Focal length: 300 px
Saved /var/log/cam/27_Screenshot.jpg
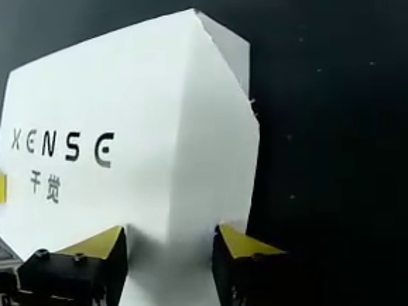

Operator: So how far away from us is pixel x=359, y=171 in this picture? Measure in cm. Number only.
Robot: 10.3
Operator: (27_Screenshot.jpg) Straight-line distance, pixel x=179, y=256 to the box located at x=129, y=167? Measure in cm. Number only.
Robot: 4.0
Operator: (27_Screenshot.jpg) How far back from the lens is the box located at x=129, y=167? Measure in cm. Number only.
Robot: 11.4
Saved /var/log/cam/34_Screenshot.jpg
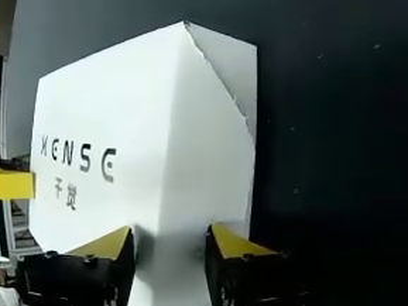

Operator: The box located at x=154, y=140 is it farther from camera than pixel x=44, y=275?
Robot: yes
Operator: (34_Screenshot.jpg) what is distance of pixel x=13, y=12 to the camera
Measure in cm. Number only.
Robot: 141.2
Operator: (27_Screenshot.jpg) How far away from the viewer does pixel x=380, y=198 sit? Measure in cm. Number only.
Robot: 9.8
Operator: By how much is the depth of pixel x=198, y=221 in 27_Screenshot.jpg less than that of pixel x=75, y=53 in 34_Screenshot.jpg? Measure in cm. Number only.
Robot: 16.2
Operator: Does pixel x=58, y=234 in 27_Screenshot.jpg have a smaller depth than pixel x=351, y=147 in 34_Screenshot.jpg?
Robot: no
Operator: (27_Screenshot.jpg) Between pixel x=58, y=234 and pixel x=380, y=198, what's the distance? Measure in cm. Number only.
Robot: 15.2
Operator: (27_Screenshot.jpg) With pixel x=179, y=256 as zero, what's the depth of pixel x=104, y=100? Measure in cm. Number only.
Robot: 2.1
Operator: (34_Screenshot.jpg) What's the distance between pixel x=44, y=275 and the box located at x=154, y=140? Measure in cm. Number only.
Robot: 5.9
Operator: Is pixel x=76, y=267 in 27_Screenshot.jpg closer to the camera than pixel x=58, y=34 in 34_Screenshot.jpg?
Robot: yes
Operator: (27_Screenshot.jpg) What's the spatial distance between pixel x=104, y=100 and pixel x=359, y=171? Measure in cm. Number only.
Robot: 11.1
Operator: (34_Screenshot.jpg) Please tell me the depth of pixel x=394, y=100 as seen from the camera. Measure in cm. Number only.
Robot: 8.4
